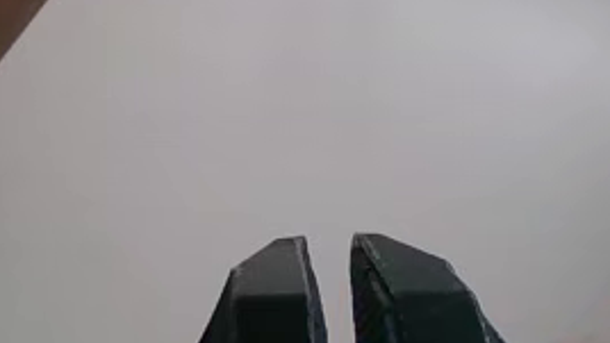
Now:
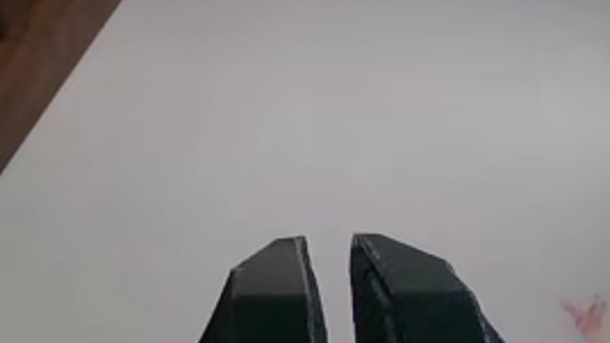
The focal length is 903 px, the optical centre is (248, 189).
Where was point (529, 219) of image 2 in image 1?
[509, 251]
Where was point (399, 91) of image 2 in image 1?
[359, 108]
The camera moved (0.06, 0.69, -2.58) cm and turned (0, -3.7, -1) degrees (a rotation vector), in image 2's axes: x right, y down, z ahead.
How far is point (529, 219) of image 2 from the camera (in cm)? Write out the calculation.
In image 1: (509, 251)
Lens distortion: small
Corrected for the turn = (509, 251) rotated by (0, 3.7, 1) degrees = (572, 257)
Parallax in x = 572 - 529 = 43 px
Pixels from centre = 572 - 248 = 324 px
Depth = (focal length * move right - pixels from centre * move ahead) / parallax = (903 * 0.06 - 324 * (-2.58)) / 43 = (54.18 - (-835.92)) / 43 = 890.1 / 43 = 20.7 cm
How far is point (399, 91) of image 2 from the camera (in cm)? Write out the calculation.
In image 1: (359, 108)
Lens distortion: small
Corrected for the turn = (359, 108) rotated by (0, 3.7, 1) degrees = (420, 110)
Parallax in x = 420 - 399 = 21 px
Pixels from centre = 420 - 248 = 172 px
Depth = (focal length * move right - pixels from centre * move ahead) / parallax = (903 * 0.06 - 172 * (-2.58)) / 21 = (54.18 - (-443.76)) / 21 = 497.94 / 21 = 23.7 cm
